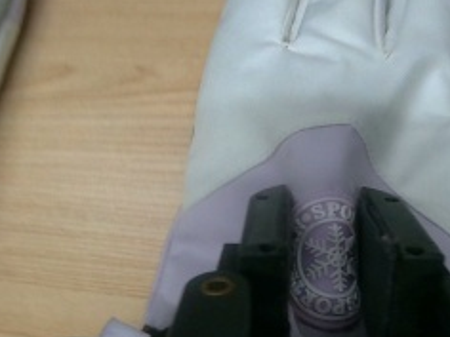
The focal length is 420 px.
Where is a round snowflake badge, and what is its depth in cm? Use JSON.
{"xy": [325, 277], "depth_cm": 9.1}
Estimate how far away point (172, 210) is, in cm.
15.1
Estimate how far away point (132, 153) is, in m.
0.162
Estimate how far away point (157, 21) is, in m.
0.188
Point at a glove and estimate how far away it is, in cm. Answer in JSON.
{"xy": [365, 94], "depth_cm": 10.8}
